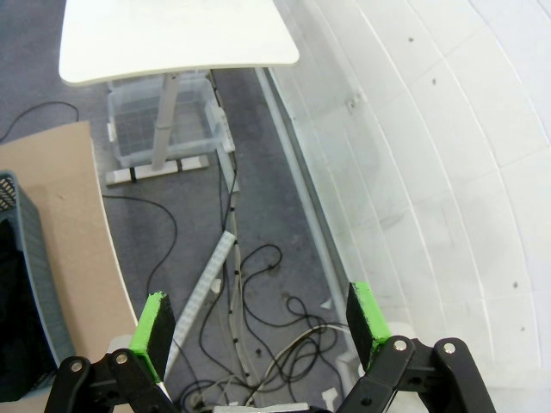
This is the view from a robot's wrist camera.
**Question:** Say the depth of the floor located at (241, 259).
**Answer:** around 1.46 meters

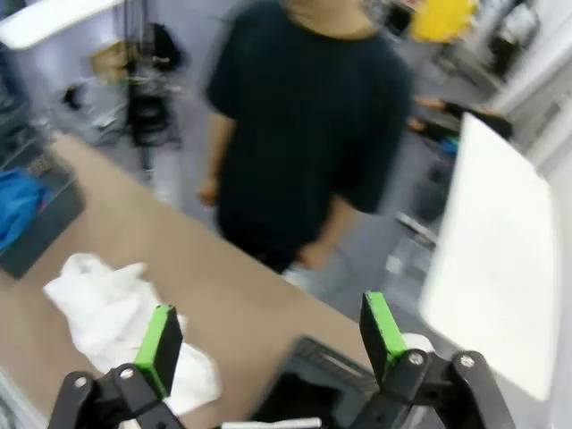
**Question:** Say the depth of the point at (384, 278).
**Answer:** around 1.82 meters

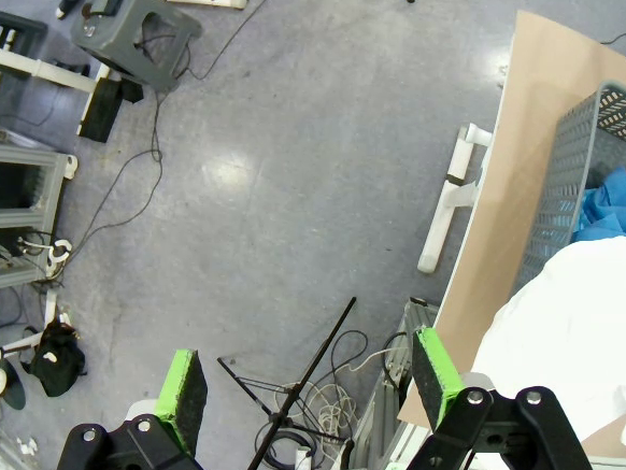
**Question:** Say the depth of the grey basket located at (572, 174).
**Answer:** around 0.34 meters

